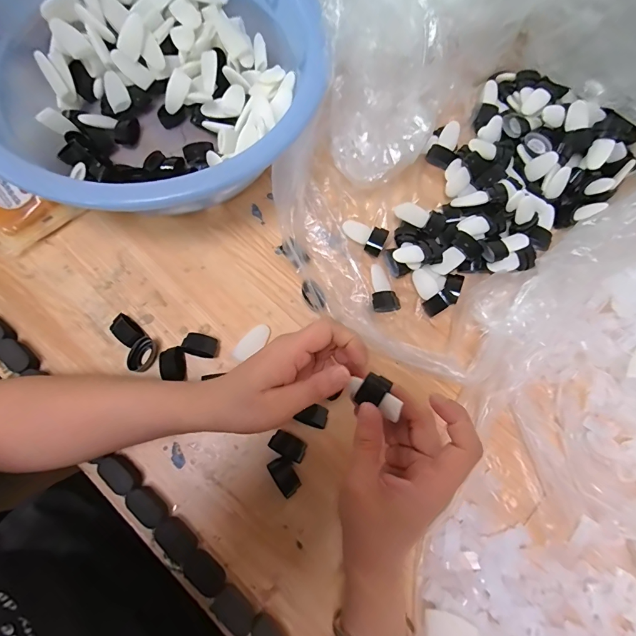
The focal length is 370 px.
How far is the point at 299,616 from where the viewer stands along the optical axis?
31.6 centimetres

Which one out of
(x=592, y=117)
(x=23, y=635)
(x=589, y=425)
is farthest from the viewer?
(x=592, y=117)

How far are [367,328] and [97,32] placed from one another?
1.463 feet

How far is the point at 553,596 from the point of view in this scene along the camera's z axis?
32.3cm

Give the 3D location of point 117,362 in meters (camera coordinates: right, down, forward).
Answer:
(-0.202, 0.045, 0.369)

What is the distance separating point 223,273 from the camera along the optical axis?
399 mm

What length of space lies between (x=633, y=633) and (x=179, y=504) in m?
0.42

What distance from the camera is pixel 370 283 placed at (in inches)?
15.57

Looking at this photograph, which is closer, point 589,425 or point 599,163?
point 589,425

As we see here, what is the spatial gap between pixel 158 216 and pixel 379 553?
380mm

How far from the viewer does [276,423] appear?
0.25 meters

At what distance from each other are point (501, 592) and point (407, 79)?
0.49m

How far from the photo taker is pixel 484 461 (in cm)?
35.4

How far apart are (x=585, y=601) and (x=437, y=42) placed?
0.54 meters

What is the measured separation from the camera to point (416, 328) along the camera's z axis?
0.39 metres

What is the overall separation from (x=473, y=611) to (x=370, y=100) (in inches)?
19.12

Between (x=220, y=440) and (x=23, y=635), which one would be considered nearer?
(x=23, y=635)

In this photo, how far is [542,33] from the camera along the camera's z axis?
1.352 feet

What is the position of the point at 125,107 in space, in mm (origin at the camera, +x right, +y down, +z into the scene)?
(-221, -241, 419)

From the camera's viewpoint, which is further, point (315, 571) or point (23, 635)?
point (315, 571)

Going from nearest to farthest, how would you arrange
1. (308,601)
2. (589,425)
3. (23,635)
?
1. (23,635)
2. (308,601)
3. (589,425)

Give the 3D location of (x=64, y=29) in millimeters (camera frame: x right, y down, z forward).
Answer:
(-283, -322, 408)

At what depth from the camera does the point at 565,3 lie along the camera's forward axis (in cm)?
39.6
